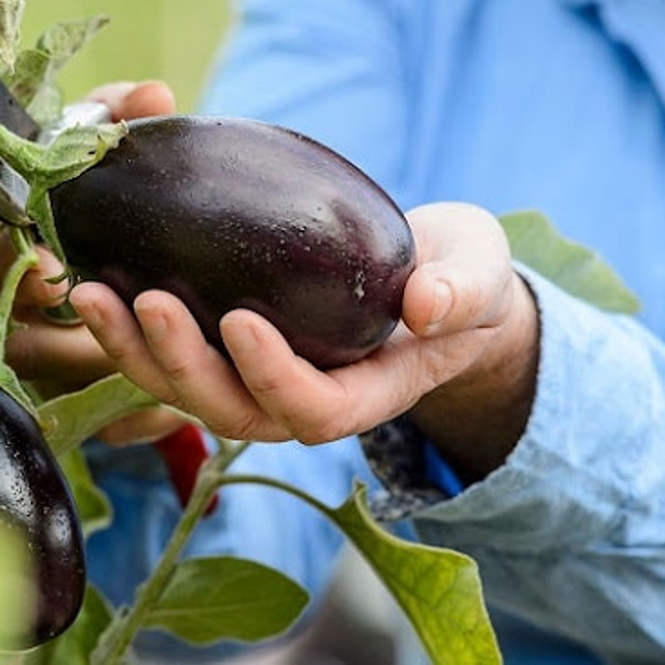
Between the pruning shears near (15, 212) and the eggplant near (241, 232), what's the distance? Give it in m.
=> 0.096 m
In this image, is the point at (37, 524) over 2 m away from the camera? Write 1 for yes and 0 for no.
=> 0
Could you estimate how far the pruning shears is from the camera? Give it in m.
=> 0.962 m
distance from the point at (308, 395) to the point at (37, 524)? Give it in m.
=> 0.104 m
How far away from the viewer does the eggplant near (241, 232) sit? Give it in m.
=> 0.912 m
